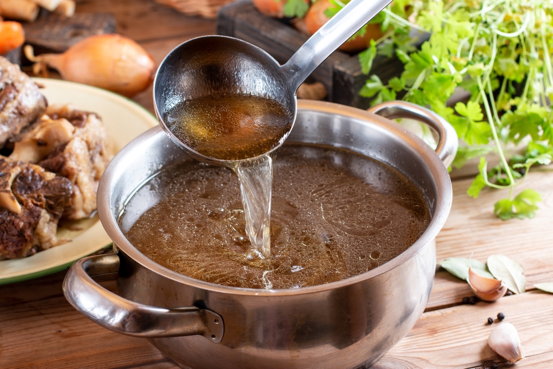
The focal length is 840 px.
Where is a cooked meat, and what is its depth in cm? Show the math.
Location: (81, 159)
Opposite edges: (79, 111), (82, 217)
Span in the image = √((82 − 79)² + (217 − 111)²) = 106 px
Real span ≈ 7.4 cm
Distance from the camera = focal length × real span / span in the image = 840 × 7.4 / 106 = 58.6 cm
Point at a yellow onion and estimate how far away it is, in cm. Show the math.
Location: (101, 64)
Opposite edges: (26, 55), (154, 68)
Span in the image = √((154 − 26)² + (68 − 55)²) = 129 px
Real span ≈ 11.4 cm
Distance from the camera = focal length × real span / span in the image = 840 × 11.4 / 129 = 74.2 cm
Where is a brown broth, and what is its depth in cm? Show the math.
Location: (303, 224)
Opposite edges: (121, 228), (429, 213)
Span in the image = √((429 − 121)² + (228 − 213)²) = 308 px
Real span ≈ 18.5 cm
Distance from the camera = focal length × real span / span in the image = 840 × 18.5 / 308 = 50.5 cm
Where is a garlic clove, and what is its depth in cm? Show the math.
Location: (506, 342)
Opposite edges: (496, 327), (518, 360)
Span in the image = √((518 − 496)² + (360 − 327)²) = 40 px
Real span ≈ 2.3 cm
Distance from the camera = focal length × real span / span in the image = 840 × 2.3 / 40 = 48.3 cm
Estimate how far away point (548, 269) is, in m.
0.550
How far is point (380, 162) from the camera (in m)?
0.542
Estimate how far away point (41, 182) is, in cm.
55.1
